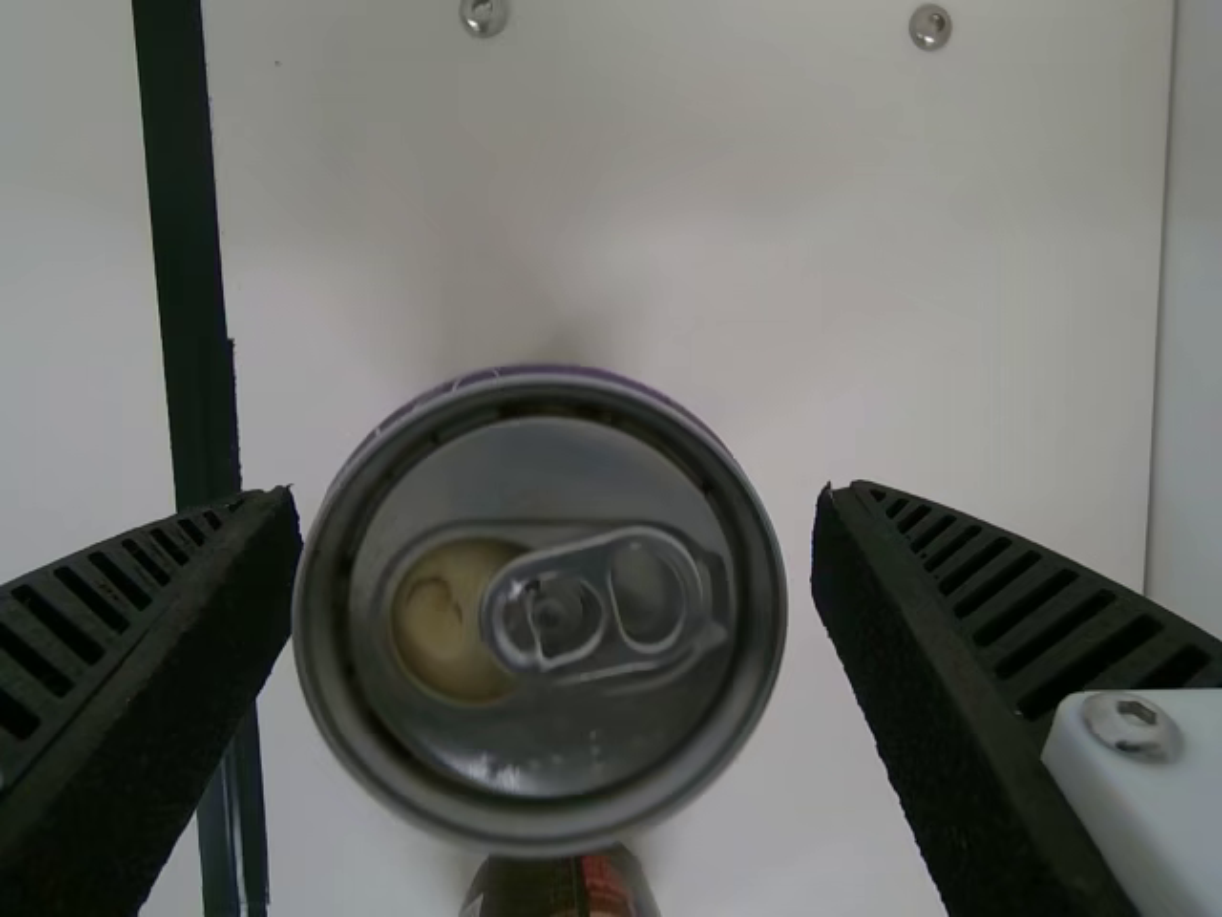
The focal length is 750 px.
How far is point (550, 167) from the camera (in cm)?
22.6
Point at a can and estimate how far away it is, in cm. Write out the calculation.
Position in the image: (541, 591)
Edge pixels: (312, 532), (772, 686)
Apparent size = sqrt((772 - 312)^2 + (686 - 532)^2) = 485 px
Actual size ≈ 5.6 cm
Distance = focal length * actual size / apparent size = 750 * 5.6 / 485 = 8.7 cm
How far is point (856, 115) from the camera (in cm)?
23.5
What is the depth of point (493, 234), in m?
0.23
